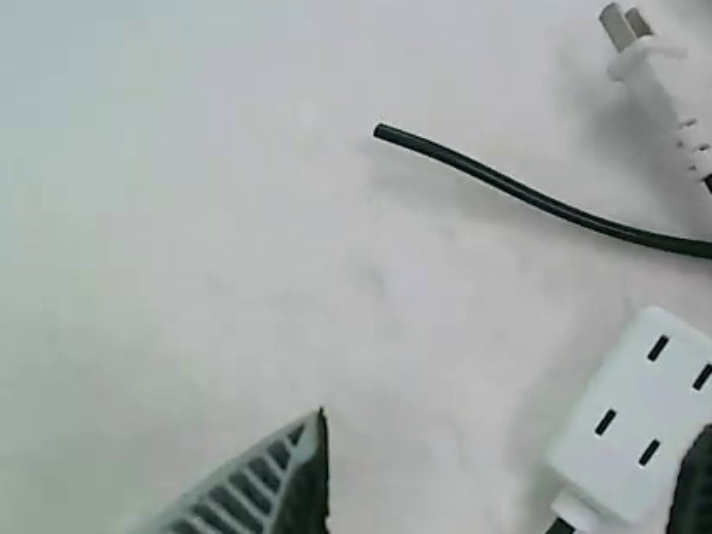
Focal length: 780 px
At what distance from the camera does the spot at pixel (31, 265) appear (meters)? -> 0.271 m
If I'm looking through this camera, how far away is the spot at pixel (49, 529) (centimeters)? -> 24.3 cm
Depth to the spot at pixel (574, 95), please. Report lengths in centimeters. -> 22.8 cm
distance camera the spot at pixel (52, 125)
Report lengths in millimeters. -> 284 mm
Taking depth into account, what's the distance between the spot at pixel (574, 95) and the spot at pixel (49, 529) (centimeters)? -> 20.7 cm
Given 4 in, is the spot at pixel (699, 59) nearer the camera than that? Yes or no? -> no
